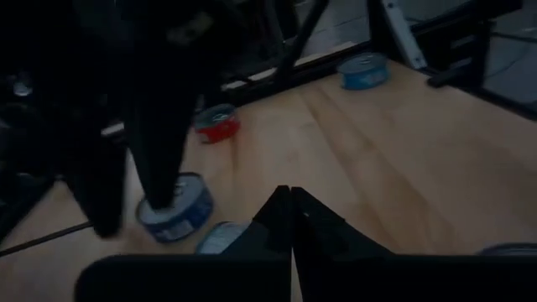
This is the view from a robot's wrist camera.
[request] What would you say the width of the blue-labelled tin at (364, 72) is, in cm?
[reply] My estimate is 7.2 cm.
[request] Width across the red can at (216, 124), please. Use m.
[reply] 0.072 m wide.
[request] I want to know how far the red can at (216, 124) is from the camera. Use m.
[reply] Looks like 0.450 m.
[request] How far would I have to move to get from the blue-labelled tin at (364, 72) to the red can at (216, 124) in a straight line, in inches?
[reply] roughly 10.1 in
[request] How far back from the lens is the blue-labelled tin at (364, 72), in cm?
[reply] Roughly 44.3 cm from the viewpoint.
